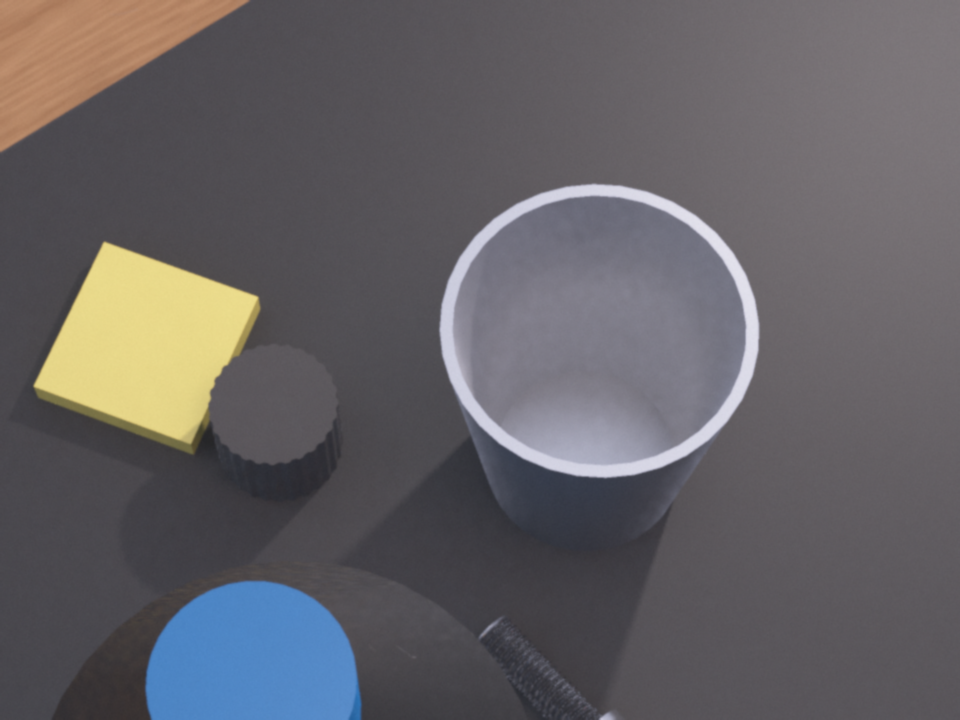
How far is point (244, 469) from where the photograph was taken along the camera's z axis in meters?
0.689

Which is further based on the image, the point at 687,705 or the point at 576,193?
the point at 687,705

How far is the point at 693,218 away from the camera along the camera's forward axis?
2.102 ft

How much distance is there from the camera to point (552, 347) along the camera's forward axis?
2.310 ft

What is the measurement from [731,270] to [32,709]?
220mm

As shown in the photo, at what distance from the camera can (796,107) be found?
0.755m

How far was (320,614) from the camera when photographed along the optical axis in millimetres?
371

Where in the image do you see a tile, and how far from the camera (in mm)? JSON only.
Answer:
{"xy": [146, 347], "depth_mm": 716}

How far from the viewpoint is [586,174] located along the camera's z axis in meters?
0.747

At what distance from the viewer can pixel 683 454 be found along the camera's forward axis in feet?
2.023

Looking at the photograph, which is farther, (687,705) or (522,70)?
(522,70)

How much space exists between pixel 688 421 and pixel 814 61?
5.25 inches

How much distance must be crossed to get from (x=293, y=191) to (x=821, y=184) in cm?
15.2

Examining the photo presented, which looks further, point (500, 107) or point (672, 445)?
point (500, 107)

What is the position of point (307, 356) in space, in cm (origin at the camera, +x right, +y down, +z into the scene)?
(-4.6, -0.1, 69.2)

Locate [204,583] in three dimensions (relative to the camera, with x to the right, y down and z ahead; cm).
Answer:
(-4.8, 3.9, 44.9)

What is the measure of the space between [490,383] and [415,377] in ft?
0.130

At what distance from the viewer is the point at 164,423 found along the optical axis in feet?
2.321
